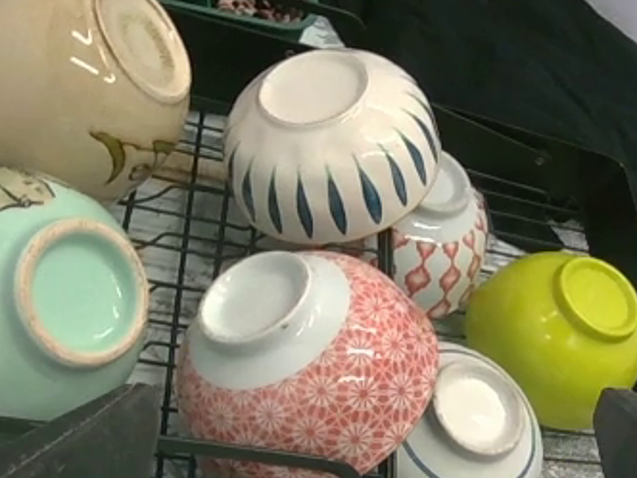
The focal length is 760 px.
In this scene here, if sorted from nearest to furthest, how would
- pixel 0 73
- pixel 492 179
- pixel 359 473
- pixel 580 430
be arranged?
pixel 359 473, pixel 0 73, pixel 580 430, pixel 492 179

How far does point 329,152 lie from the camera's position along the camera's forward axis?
343mm

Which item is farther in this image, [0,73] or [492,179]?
[492,179]

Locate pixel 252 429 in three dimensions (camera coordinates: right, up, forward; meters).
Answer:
(-0.024, -0.070, 0.274)

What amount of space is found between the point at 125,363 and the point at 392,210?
139 millimetres

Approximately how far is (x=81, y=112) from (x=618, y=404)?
25.3cm

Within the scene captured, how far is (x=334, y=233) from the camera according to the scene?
1.155 feet

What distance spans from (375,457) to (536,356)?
0.150 meters

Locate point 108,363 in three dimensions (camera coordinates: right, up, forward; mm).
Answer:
(-75, -45, 272)

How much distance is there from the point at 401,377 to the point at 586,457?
0.216m

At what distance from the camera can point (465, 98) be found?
1.801 feet

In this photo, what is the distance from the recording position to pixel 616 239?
0.504 metres

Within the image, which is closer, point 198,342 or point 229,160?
point 198,342

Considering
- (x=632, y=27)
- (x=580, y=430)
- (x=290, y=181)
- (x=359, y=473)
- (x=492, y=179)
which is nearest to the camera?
(x=359, y=473)

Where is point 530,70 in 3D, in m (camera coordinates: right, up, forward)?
(0.165, 0.131, 0.588)

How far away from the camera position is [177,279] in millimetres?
416

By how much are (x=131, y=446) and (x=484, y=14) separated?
0.555 metres

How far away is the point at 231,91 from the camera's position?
45.5cm

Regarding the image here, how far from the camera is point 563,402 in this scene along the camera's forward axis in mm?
389

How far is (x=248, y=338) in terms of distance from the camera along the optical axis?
0.903ft

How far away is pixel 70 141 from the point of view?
321 mm

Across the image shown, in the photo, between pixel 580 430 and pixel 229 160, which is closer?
pixel 229 160

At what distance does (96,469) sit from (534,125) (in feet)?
1.576
